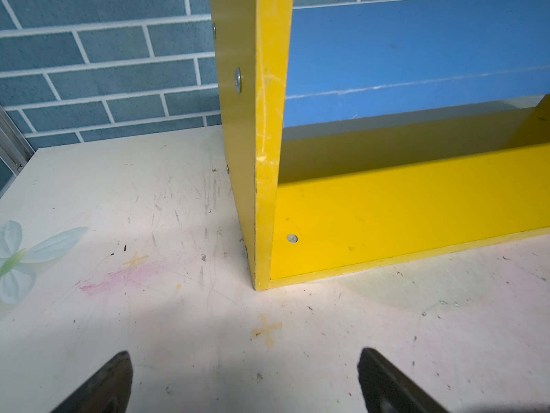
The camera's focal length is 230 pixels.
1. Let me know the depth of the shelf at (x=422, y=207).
Approximately 254 mm.
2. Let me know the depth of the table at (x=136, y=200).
Approximately 262 mm.
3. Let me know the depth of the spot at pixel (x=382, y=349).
Approximately 167 mm.
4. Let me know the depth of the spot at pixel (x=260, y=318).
Approximately 175 mm.
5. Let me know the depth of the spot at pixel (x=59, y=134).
Approximately 365 mm.
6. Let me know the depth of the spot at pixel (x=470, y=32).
Approximately 149 mm.
